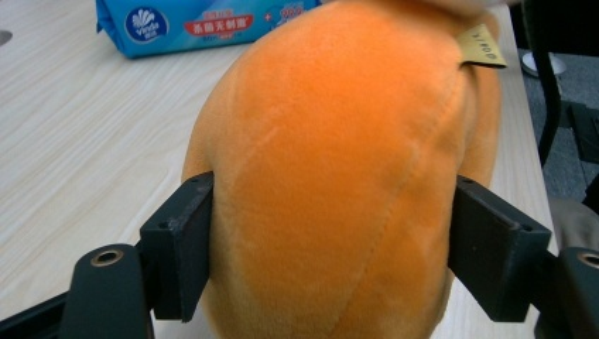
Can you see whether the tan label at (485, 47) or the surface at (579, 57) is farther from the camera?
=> surface at (579, 57)
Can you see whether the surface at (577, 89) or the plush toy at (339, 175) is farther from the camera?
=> surface at (577, 89)
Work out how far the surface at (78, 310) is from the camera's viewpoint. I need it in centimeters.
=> 4.8
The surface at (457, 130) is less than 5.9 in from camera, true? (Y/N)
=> Y.
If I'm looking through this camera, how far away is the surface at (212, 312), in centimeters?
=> 8.2
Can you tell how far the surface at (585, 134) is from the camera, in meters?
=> 1.080
